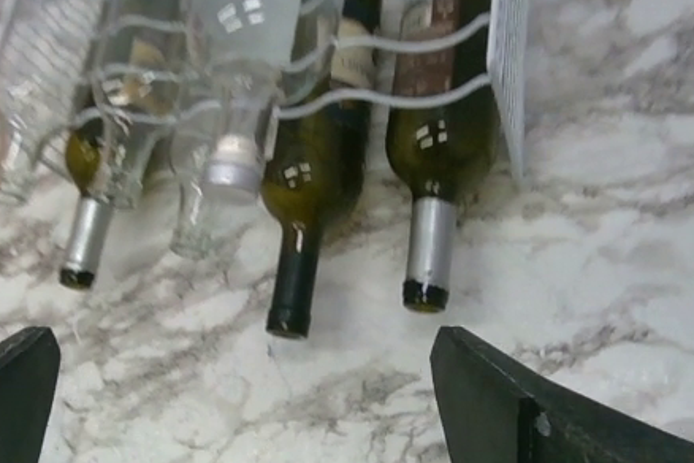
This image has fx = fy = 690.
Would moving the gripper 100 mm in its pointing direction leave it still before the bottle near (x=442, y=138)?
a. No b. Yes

b

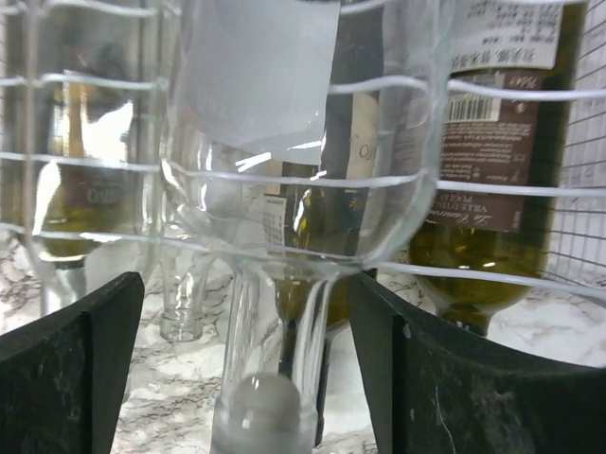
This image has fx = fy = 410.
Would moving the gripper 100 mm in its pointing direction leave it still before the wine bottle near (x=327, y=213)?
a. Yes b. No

b

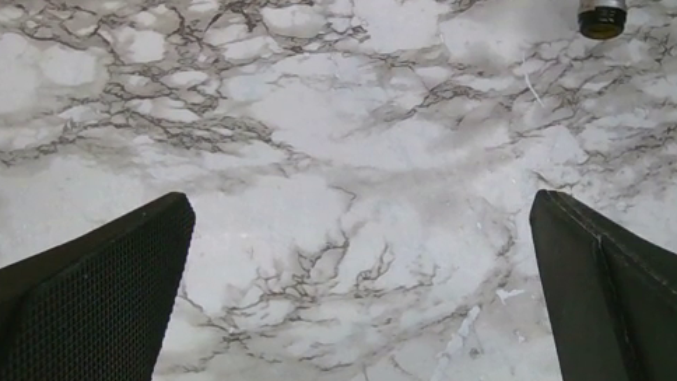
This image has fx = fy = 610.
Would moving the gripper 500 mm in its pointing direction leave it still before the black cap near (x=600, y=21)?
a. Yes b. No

b

